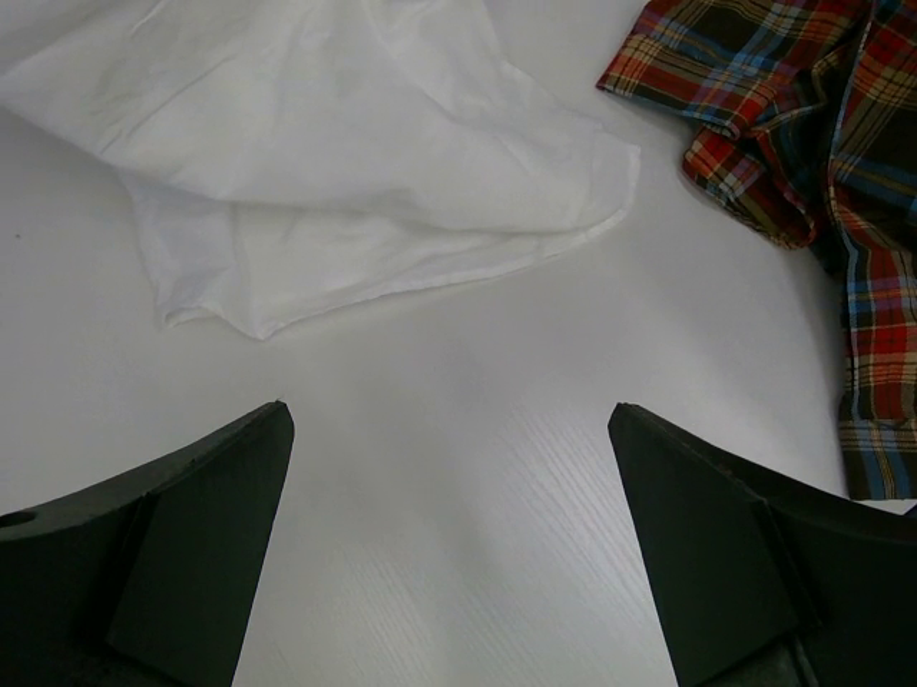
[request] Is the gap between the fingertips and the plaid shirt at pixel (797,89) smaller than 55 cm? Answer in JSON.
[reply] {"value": true}
